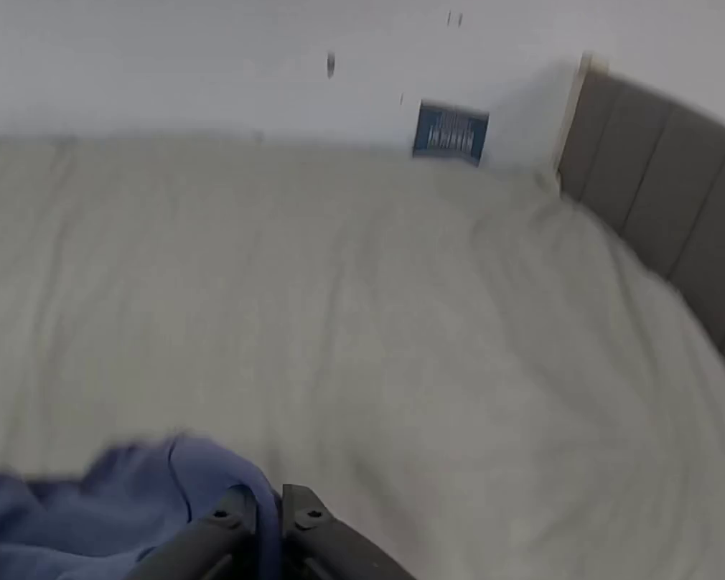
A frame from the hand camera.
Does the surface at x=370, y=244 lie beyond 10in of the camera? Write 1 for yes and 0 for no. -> 1
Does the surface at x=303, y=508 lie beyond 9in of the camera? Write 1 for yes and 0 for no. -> 0
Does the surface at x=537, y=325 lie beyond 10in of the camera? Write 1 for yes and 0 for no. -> 1
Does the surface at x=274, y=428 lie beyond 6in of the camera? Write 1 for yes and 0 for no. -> 1
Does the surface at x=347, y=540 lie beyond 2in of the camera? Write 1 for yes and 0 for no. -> 1
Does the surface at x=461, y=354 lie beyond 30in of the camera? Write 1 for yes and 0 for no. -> 0
